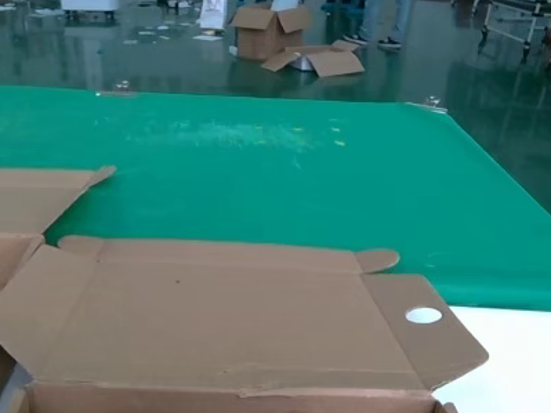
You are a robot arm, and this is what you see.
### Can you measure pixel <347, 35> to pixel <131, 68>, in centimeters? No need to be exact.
approx 201 centimeters

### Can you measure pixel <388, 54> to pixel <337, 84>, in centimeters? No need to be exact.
approx 112 centimeters

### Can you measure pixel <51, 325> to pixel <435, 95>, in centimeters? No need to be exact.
approx 351 centimeters

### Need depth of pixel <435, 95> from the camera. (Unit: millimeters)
That's 3566 millimeters.

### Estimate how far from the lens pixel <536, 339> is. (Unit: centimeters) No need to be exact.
Somewhere near 45 centimeters.

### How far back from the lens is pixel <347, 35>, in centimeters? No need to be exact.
That's 495 centimeters.

